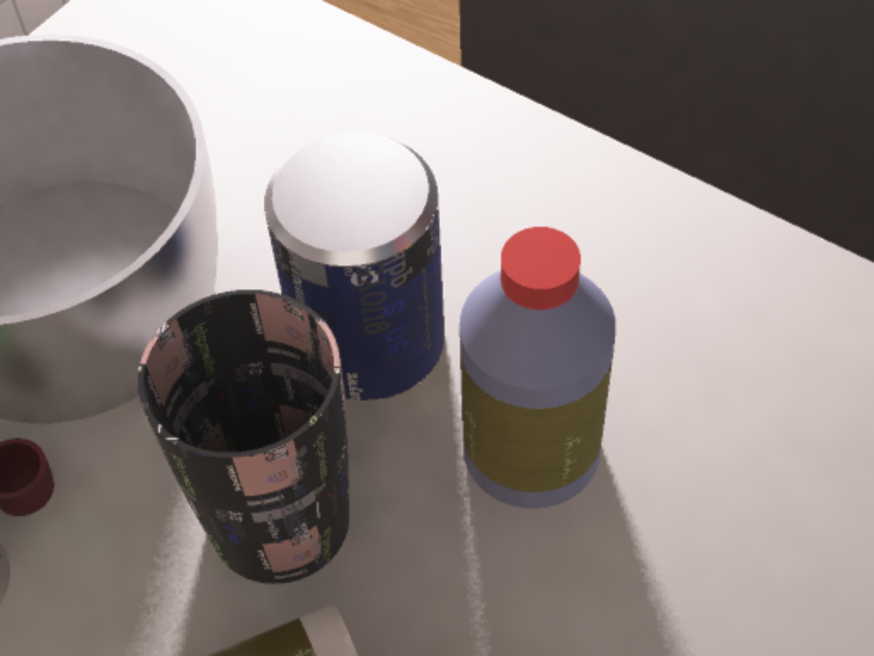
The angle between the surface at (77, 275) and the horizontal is 0°.
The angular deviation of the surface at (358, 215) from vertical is 90°.
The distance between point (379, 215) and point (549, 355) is 0.098 metres.
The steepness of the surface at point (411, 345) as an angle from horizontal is 90°.
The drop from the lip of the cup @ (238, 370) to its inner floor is 0.117 metres.
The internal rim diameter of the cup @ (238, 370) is 0.072 metres.
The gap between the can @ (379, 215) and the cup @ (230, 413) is 0.029 metres.
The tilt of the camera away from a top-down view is 36°.
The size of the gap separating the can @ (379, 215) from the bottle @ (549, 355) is 0.030 metres.
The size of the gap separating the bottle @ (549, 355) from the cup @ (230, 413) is 0.051 metres.
